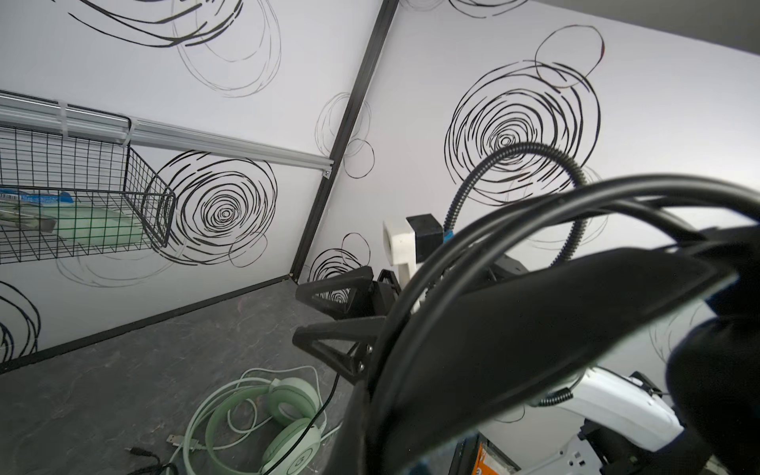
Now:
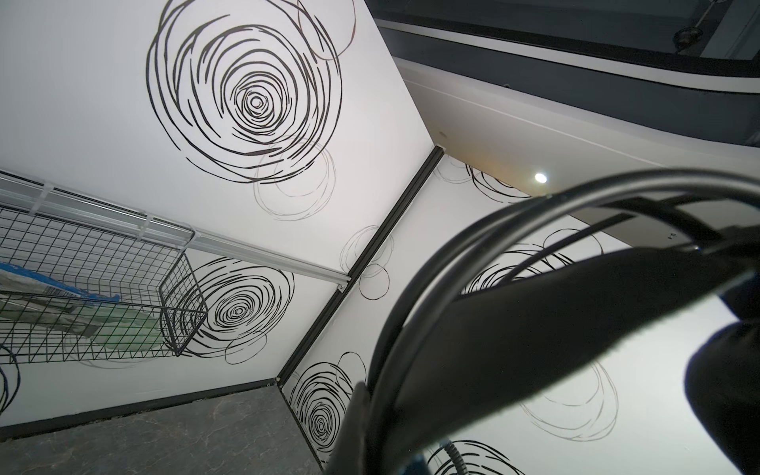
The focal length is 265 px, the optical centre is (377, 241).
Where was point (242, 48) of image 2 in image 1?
out of view
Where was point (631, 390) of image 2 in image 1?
hidden
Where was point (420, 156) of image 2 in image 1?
out of view
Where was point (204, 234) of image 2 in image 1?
[143, 121]
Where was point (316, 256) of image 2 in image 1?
[288, 140]
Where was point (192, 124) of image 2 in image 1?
out of view
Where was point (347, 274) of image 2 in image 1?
[329, 158]
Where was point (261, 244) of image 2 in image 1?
[219, 132]
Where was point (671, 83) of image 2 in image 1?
out of view
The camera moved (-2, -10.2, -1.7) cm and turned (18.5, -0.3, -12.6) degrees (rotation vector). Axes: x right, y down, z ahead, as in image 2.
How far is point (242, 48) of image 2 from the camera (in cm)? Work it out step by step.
In image 1: out of view, so can't triangulate
Depth ≈ 41.7 cm
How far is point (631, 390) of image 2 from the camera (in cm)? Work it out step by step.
In image 1: hidden, so can't triangulate
Depth ≈ 54.4 cm
